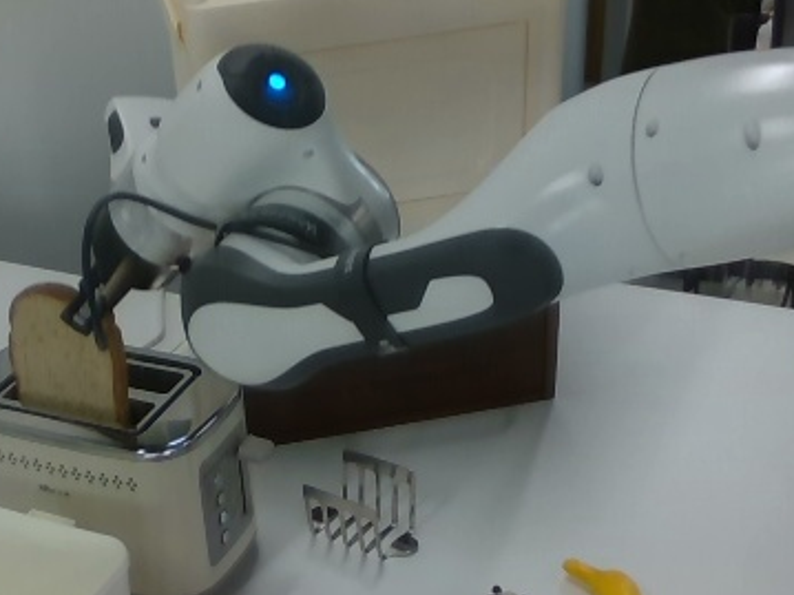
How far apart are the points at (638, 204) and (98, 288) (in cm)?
45.2
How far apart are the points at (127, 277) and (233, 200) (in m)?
0.15
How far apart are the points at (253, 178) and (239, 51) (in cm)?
7.9
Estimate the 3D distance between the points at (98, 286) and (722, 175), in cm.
49.9
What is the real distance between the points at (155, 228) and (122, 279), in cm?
8.5
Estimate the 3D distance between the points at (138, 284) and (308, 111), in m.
0.23
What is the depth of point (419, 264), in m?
0.75
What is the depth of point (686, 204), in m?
0.69
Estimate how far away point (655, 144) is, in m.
0.69
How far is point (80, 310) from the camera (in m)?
1.03
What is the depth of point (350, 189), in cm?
87.1
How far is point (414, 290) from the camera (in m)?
0.76
